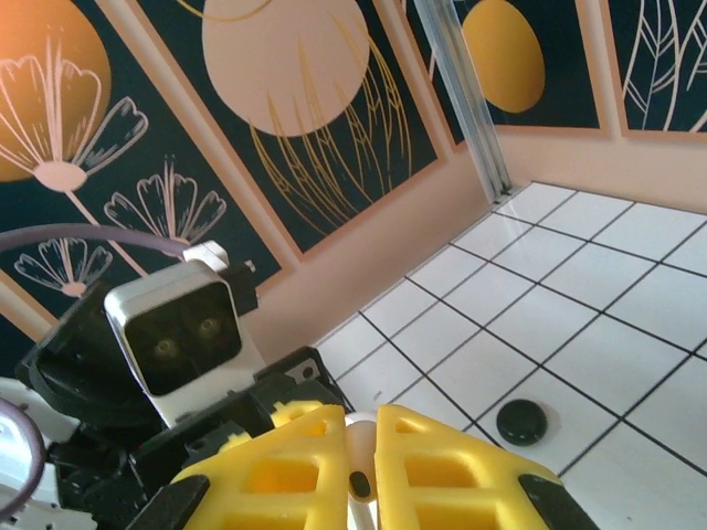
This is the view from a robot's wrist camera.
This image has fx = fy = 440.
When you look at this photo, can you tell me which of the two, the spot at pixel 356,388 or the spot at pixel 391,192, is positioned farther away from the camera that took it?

spot at pixel 391,192

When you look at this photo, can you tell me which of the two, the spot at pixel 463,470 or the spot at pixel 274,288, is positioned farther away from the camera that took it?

spot at pixel 274,288

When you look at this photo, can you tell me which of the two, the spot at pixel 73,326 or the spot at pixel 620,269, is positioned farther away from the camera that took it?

spot at pixel 620,269

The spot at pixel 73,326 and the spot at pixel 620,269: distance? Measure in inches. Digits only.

23

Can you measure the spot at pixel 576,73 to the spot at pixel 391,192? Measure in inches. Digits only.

13

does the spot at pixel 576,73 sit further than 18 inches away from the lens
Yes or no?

yes

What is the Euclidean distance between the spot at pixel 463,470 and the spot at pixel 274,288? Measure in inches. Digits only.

27

